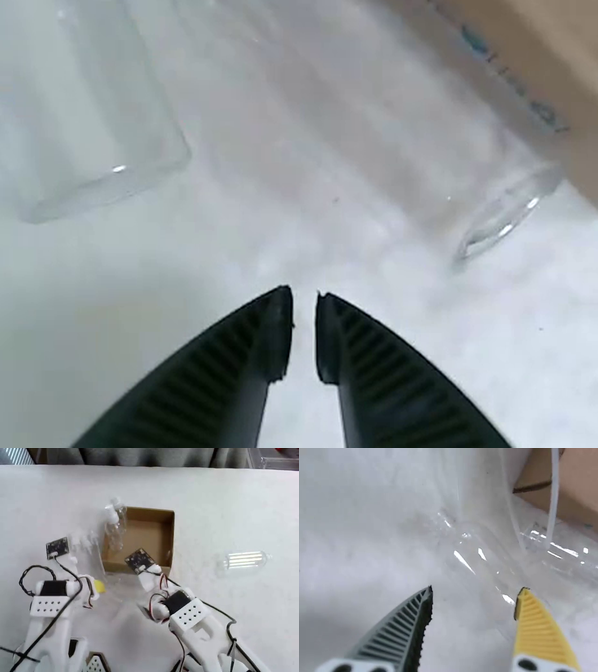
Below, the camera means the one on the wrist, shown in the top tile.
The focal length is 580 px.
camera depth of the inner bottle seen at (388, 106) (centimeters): 16.5
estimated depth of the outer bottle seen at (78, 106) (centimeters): 17.2
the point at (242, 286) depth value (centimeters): 16.9
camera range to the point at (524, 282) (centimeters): 16.4
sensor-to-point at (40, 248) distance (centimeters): 17.4
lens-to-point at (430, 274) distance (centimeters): 16.5
